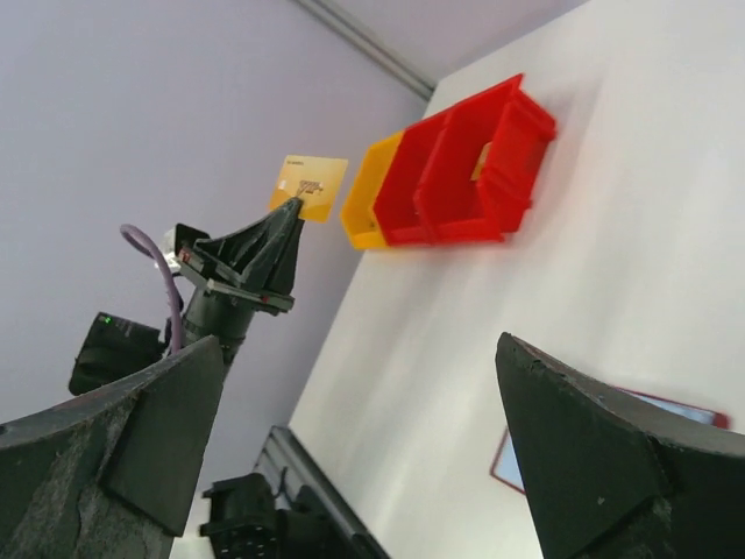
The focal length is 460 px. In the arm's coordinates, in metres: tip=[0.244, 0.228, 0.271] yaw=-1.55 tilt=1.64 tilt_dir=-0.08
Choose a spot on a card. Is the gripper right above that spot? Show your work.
Card: pixel (311, 179)
Where the gripper would land: (724, 520)
Gap right in the picture: about -0.090 m
Gap up in the picture: about 0.241 m
Picture right, in the arm's axes = (cos(yaw), sin(yaw)) = (cos(-1.55), sin(-1.55)) = (0.021, -1.000)
Picture up, in the arm's axes = (-sin(yaw), cos(yaw)) = (1.000, 0.021)
Move = gap right * picture right + gap up * picture up = -0.090 * (0.021, -1.000) + 0.241 * (1.000, 0.021) = (0.239, 0.095) m
Target = tip + move = (0.244, 0.228) + (0.239, 0.095) = (0.483, 0.323) m
Length of the move = sqrt(0.239^2 + 0.095^2) = 0.257 m
Lined up (within 0.02 m)? 0.257 >= 0.02, so no
